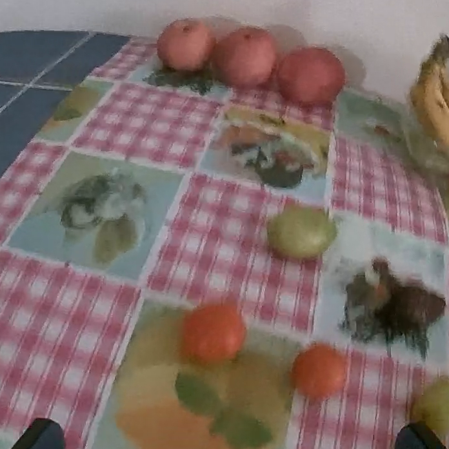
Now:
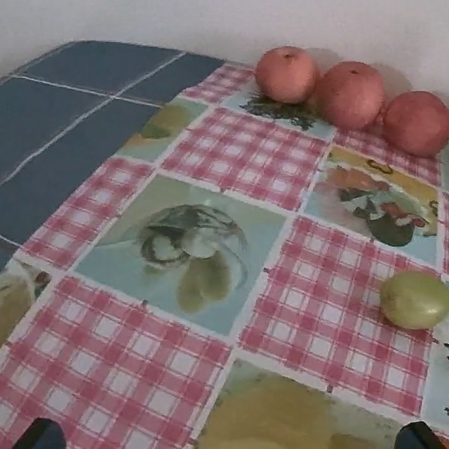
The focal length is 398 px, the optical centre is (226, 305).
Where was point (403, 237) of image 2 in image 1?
[292, 180]
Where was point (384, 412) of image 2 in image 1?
[279, 331]
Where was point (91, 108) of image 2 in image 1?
[9, 98]
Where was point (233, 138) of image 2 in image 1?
[136, 110]
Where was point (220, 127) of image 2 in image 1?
[125, 101]
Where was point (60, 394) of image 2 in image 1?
[7, 347]
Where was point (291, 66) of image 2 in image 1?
[189, 38]
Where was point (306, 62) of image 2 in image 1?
[203, 33]
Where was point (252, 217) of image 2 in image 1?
[154, 178]
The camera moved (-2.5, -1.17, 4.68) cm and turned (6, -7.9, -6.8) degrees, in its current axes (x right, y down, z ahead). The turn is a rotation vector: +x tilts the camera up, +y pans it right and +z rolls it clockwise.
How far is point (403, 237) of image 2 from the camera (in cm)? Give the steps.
In image 1: (292, 180)
Lens distortion: too large to triangulate
Depth ≈ 29.8 cm
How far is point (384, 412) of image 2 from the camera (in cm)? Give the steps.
In image 1: (279, 331)
Lens distortion: too large to triangulate
Depth ≈ 21.9 cm
